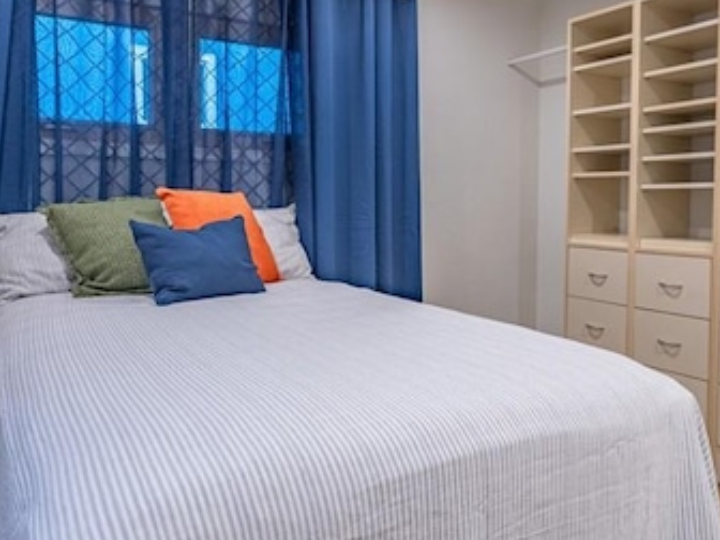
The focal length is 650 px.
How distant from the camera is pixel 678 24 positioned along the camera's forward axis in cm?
290

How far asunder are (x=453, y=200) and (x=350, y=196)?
763 millimetres

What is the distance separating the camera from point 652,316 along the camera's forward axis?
109 inches

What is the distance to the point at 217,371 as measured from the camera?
130 centimetres

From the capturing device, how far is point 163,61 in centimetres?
259

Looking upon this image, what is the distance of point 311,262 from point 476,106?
1.40 meters

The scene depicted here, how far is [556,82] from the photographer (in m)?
3.71

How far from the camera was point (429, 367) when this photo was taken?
4.29 ft

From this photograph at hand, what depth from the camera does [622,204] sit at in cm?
339

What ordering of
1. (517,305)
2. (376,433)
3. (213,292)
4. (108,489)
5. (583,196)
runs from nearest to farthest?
(108,489) → (376,433) → (213,292) → (583,196) → (517,305)

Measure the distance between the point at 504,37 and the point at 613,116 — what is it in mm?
821

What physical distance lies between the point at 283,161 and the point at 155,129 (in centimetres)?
58

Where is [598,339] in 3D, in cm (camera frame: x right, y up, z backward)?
(112, -32, -303)

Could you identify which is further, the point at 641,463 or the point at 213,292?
the point at 213,292

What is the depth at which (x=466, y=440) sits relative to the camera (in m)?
1.05

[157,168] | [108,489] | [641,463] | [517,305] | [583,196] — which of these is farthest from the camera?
[517,305]

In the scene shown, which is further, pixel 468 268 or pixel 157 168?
pixel 468 268

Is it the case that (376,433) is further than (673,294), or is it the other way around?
(673,294)

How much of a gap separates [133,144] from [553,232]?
238 cm

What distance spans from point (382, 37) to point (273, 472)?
8.58 ft

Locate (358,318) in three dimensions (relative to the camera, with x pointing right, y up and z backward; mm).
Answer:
(0, -131, -1847)

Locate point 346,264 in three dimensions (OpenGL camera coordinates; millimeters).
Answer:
(-62, 32, -3085)

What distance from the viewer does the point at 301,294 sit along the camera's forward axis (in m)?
2.26
